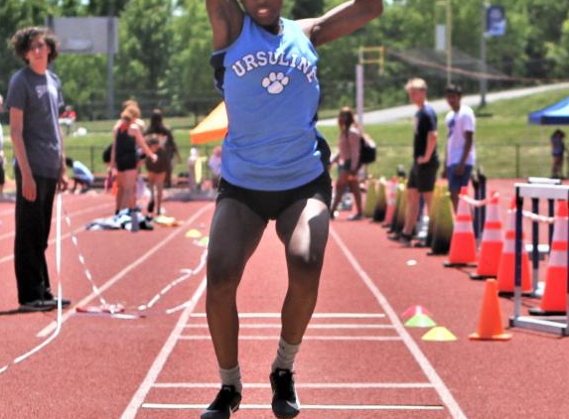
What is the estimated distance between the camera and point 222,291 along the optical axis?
5.03 m

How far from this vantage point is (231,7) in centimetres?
494

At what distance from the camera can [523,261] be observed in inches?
493

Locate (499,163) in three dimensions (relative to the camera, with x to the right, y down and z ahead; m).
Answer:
(7.34, -1.57, 48.47)

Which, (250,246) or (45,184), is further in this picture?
(45,184)

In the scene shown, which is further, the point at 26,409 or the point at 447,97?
the point at 447,97

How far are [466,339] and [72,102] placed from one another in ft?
212

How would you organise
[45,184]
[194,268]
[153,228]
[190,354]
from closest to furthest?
[190,354] < [45,184] < [194,268] < [153,228]

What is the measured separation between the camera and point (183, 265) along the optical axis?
15.5 metres

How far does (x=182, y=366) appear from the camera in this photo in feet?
27.7

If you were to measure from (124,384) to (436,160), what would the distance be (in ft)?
30.1

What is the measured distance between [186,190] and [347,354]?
92.1 ft

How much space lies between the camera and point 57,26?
53.8 metres

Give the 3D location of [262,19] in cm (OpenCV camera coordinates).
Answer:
(-8, -67, 498)

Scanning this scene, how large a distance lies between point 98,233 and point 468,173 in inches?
263

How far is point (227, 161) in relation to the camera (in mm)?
5110

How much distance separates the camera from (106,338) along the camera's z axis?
9.74 metres

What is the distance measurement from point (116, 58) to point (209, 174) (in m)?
35.7

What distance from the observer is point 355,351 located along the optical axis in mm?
9127

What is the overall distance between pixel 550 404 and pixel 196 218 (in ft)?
59.4

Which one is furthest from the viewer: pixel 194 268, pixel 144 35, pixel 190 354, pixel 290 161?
pixel 144 35

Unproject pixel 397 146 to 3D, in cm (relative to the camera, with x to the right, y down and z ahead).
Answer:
(409, -228, 5136)

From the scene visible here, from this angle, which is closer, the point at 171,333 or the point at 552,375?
the point at 552,375
